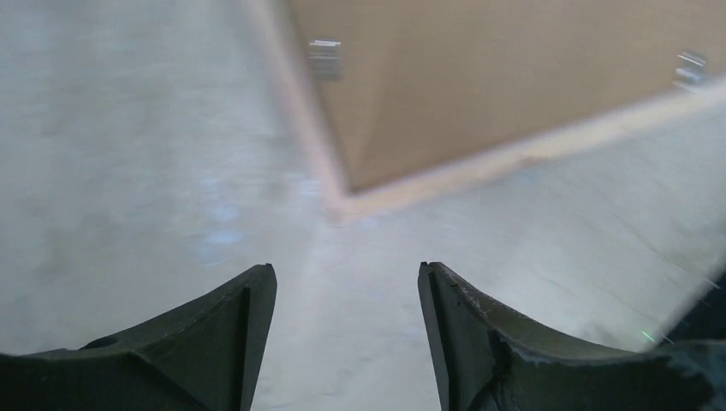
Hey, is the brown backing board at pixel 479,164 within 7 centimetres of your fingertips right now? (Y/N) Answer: N.
